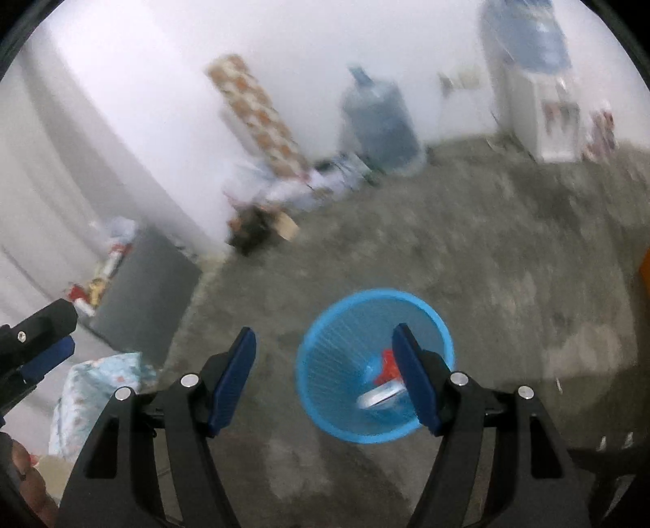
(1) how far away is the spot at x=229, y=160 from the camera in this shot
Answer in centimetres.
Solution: 122 cm.
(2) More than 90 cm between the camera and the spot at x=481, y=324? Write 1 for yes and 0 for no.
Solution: 0
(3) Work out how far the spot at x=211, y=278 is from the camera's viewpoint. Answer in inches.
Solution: 45 in.
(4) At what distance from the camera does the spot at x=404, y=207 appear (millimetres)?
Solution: 831 mm.
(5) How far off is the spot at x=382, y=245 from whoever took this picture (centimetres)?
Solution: 78 cm.
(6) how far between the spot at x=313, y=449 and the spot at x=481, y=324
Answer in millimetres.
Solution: 492 mm.
